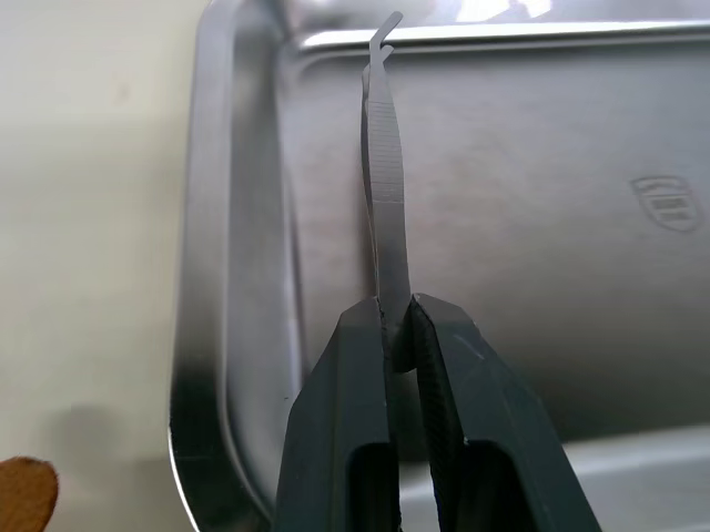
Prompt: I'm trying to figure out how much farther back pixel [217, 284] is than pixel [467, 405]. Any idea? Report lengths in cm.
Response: 6.1 centimetres

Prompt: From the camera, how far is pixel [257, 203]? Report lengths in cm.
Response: 14.1 centimetres

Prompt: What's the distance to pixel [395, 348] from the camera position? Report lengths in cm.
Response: 9.5 centimetres

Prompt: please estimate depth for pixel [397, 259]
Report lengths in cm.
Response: 12.1 centimetres

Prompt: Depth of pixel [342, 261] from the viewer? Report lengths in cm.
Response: 14.2 centimetres

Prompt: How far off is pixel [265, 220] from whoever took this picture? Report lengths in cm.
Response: 13.9 centimetres

